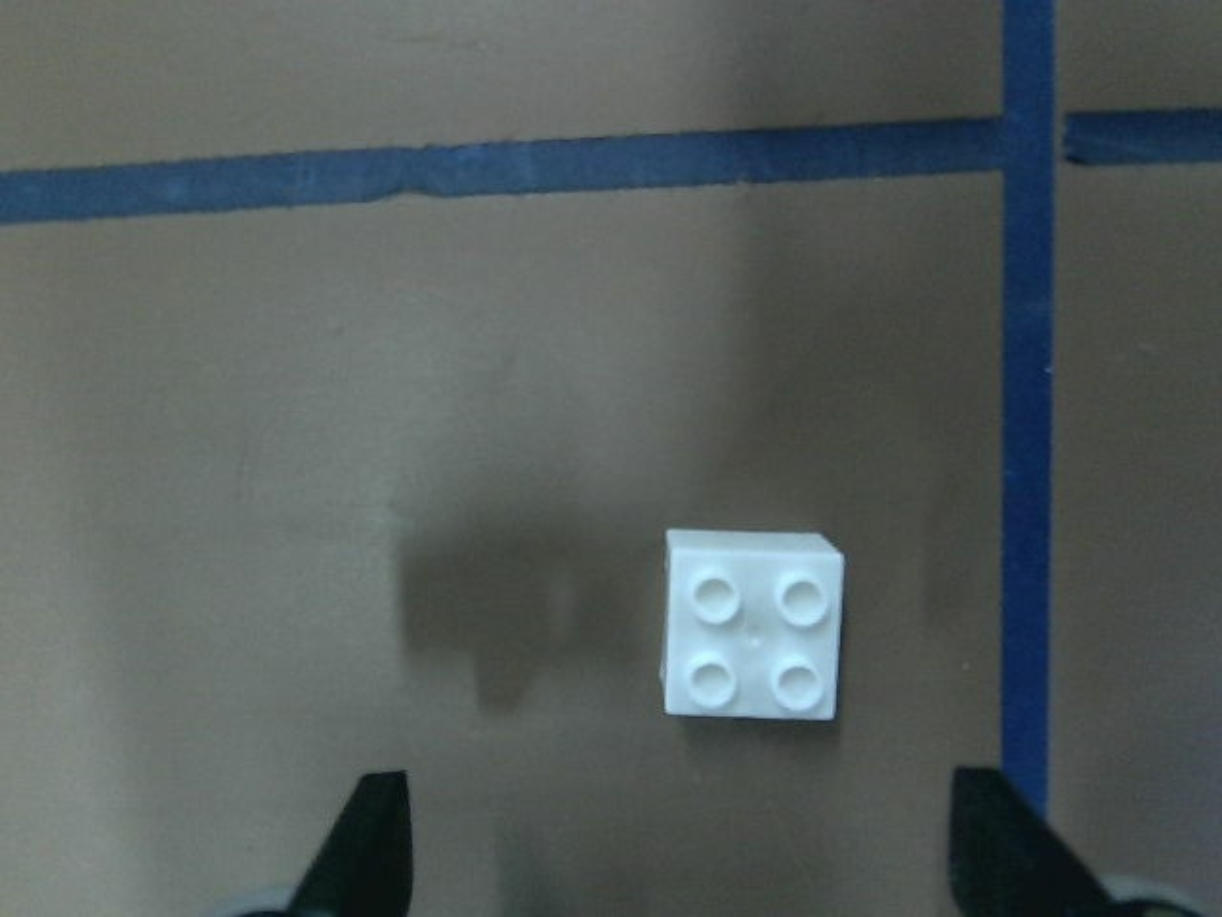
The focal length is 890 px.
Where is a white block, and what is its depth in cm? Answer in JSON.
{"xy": [753, 606], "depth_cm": 16.8}
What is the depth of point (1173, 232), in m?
0.175
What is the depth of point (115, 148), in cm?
17.4
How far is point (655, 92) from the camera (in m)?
0.172
